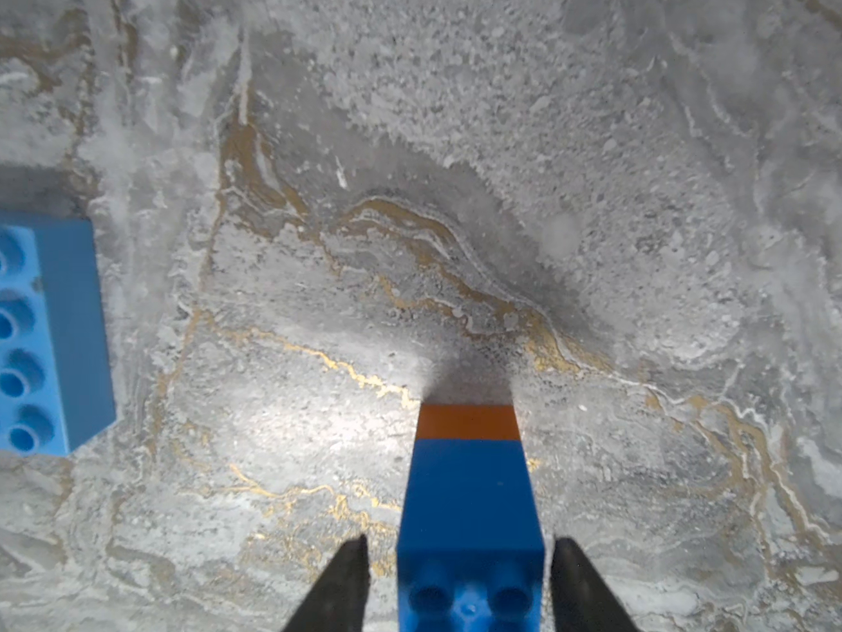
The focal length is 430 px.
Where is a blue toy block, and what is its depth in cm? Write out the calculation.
Position in the image: (470, 549)
Endpoints: (398, 540), (543, 543)
Size in pixels = √((543 − 398)² + (543 − 540)²) = 145 px
Actual size ≈ 3.1 cm
Distance = focal length × actual size / size in pixels = 430 × 3.1 / 145 = 9.2 cm
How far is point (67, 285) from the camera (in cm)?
12.4
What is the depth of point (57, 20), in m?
0.114
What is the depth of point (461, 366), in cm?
14.2
